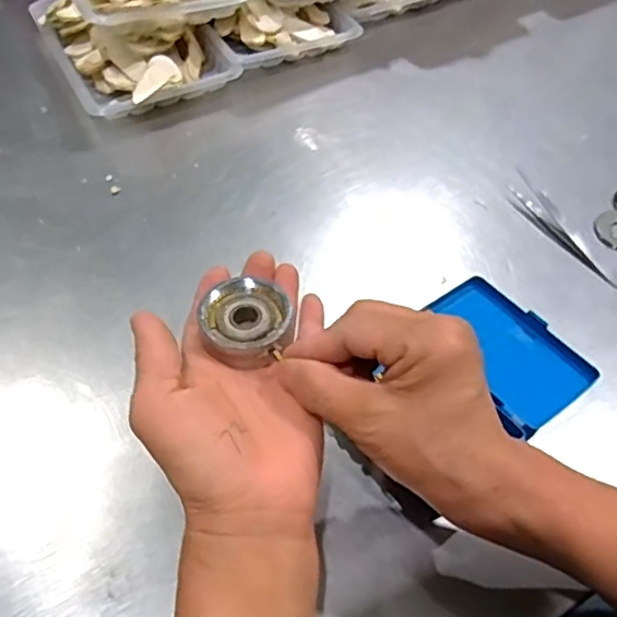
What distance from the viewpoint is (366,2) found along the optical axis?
65.9 cm

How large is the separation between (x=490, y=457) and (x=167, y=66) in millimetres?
447

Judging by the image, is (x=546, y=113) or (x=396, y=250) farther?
(x=546, y=113)

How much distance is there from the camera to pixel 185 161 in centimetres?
52.2

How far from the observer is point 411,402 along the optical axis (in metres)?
0.265

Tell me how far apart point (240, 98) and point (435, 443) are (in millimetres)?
411

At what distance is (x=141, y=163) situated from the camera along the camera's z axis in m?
0.520

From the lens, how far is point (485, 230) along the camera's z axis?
0.498 m

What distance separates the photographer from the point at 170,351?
0.291 meters

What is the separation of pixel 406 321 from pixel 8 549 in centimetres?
24.1

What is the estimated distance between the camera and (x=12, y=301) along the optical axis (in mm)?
426

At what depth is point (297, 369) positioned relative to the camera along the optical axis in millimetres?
292

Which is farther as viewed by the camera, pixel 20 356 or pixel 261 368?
pixel 20 356

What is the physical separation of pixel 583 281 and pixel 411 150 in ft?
0.598

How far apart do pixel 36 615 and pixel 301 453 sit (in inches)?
6.40

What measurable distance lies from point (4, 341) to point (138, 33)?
0.972 feet

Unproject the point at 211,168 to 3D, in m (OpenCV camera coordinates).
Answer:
(-0.080, -0.115, 0.515)

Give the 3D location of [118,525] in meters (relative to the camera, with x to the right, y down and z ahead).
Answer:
(-0.104, 0.119, 0.340)

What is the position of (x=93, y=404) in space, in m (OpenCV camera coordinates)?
(-0.134, 0.060, 0.387)

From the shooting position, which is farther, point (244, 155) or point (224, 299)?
point (244, 155)

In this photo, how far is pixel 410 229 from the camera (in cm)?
49.6

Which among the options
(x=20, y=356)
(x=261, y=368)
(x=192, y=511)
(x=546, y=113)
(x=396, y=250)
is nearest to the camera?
(x=192, y=511)

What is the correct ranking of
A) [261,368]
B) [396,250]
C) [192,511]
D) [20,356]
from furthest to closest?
1. [396,250]
2. [20,356]
3. [261,368]
4. [192,511]
